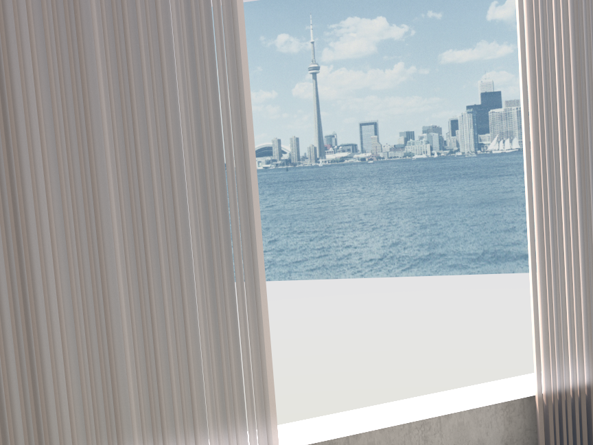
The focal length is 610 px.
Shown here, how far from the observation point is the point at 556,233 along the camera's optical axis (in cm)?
205

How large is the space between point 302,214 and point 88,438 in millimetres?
30287

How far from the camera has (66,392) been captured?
1658mm

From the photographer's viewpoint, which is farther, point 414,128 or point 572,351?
point 414,128

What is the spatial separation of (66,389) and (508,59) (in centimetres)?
3020

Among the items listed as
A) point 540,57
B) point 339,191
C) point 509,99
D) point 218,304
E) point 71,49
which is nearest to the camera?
point 71,49

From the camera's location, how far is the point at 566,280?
212cm

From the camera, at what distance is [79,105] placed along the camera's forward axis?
63.7 inches

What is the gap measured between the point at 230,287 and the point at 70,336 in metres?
0.45

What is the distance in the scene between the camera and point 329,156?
31251 mm

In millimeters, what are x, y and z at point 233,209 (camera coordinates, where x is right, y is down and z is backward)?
(-179, -37, -1739)

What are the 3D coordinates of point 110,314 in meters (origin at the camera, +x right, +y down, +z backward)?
(-0.50, 0.25, -1.67)

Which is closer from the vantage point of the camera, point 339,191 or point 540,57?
point 540,57

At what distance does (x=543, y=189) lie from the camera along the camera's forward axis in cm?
205

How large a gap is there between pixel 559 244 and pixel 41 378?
1.66 meters

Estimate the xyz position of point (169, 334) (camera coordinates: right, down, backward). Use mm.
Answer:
(-353, 312, -1716)

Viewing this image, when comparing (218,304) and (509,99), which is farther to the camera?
(509,99)

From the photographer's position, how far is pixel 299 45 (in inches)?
1221

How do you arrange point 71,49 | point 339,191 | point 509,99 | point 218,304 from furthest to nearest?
point 339,191
point 509,99
point 218,304
point 71,49

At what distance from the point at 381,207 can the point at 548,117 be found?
95.4ft

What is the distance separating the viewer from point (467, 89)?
96.0ft

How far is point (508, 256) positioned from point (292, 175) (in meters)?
11.6

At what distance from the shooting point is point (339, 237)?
3160cm
